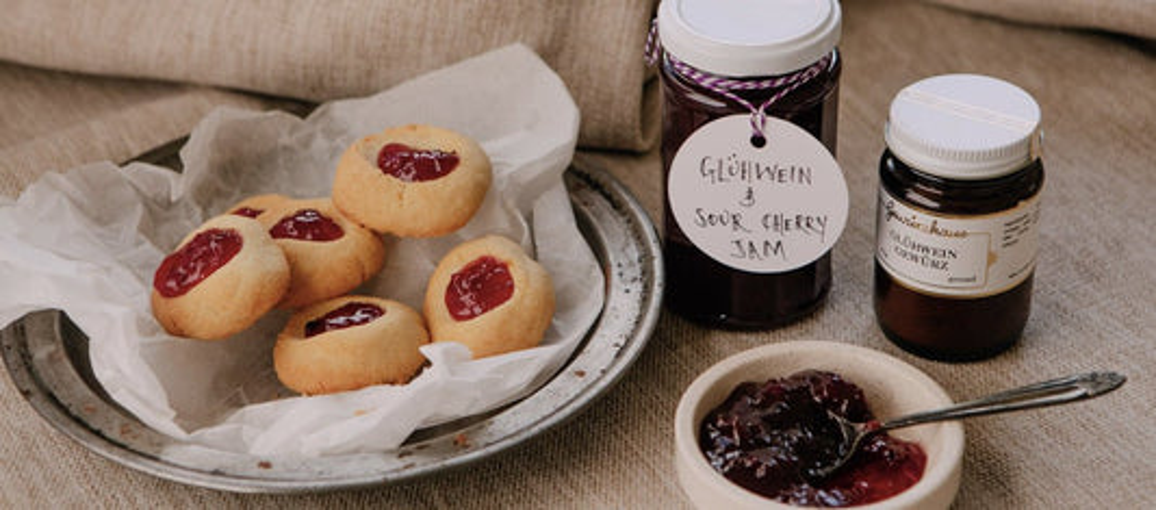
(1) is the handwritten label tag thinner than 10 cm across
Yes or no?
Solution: yes
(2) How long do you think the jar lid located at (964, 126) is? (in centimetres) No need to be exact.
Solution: I'd guess 5 cm.
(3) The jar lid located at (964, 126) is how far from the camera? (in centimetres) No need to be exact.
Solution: It's roughly 63 cm from the lens.
